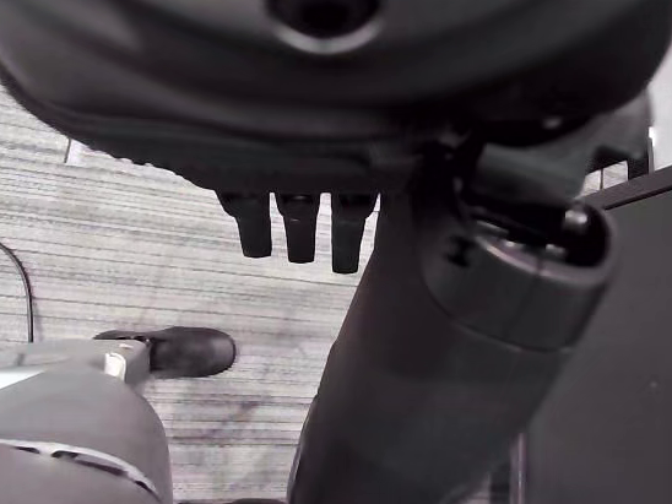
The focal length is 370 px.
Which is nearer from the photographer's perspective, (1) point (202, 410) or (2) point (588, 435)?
(2) point (588, 435)

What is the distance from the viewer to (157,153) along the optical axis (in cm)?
7.6

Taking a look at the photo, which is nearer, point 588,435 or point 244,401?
point 588,435

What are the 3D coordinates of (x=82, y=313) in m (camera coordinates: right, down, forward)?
(-0.383, 0.093, 0.556)

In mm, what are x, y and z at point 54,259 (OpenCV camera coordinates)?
(-427, 12, 560)

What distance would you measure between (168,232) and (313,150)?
587 mm

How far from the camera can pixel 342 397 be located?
132 millimetres

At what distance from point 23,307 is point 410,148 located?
67.1cm

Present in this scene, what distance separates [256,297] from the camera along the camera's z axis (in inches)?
24.18

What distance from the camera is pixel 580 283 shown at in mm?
83

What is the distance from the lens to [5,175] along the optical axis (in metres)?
0.563

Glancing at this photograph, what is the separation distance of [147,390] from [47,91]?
59.4 centimetres

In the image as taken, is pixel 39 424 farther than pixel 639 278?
No

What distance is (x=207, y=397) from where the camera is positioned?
574 mm

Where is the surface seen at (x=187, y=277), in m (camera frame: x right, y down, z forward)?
(-0.239, 0.042, 0.594)

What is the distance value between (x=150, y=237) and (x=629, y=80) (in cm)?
62.9

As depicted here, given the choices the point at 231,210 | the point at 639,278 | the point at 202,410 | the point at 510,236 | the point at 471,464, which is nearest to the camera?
the point at 510,236

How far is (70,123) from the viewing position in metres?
0.070

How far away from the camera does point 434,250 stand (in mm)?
92

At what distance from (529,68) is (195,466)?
0.659 m

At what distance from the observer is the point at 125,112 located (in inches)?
2.62

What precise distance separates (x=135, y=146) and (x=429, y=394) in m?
0.097

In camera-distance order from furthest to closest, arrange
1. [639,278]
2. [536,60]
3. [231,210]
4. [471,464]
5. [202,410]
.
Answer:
[202,410], [639,278], [231,210], [471,464], [536,60]
